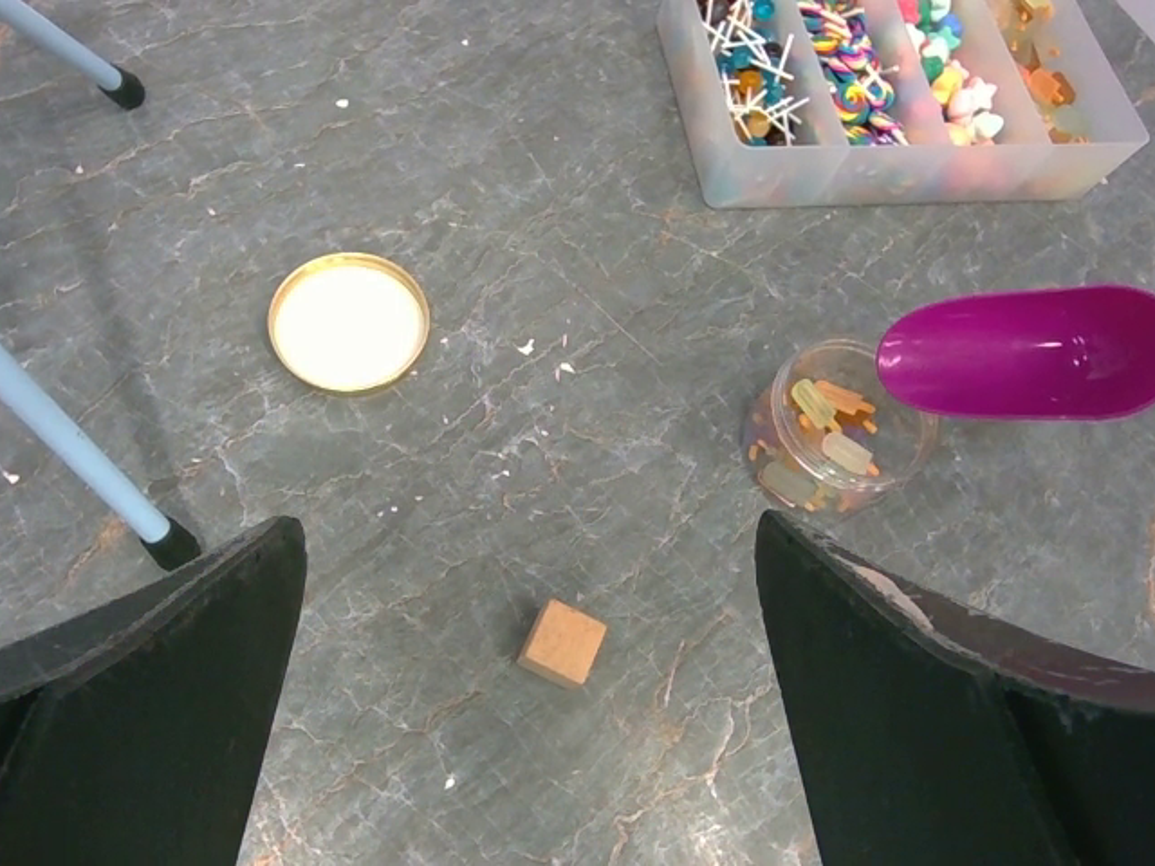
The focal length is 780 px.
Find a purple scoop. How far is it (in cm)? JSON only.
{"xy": [1058, 352], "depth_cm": 34.8}
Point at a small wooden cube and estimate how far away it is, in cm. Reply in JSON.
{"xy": [565, 639], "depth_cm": 35.6}
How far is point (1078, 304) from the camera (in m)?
0.34
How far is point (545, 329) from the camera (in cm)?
44.9
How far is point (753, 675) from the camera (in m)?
0.39
